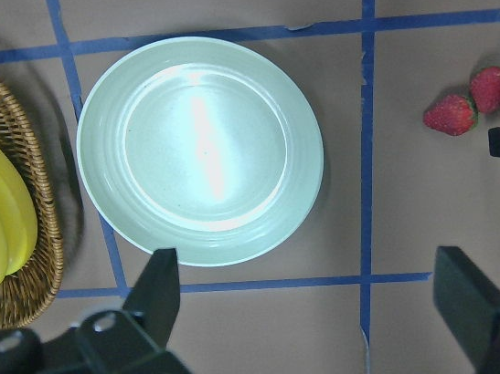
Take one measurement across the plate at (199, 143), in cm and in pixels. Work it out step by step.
Physical span ≈ 19.5 cm
Edges: (82, 111), (318, 190)
Apparent span = √((318 - 82)² + (190 - 111)²) = 249 px
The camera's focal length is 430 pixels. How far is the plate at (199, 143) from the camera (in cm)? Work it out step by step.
Distance from the camera = focal length × physical span / apparent span = 430 × 19.5 / 249 = 33.7 cm
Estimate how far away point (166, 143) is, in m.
0.355
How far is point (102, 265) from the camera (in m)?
0.411
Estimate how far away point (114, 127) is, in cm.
34.5
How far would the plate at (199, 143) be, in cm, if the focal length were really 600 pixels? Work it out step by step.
Distance from the camera = focal length × physical span / apparent span = 600 × 19.5 / 249 = 47.0 cm
